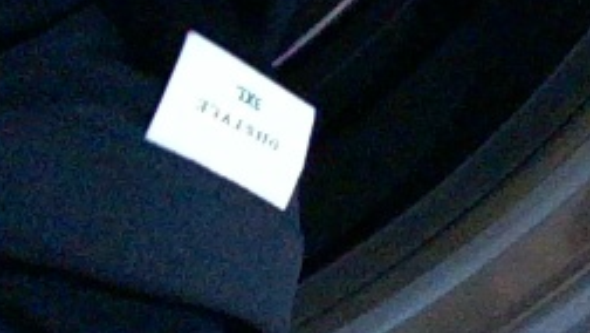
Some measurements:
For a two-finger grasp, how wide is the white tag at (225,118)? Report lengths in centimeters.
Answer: Best guess: 3.7 cm.
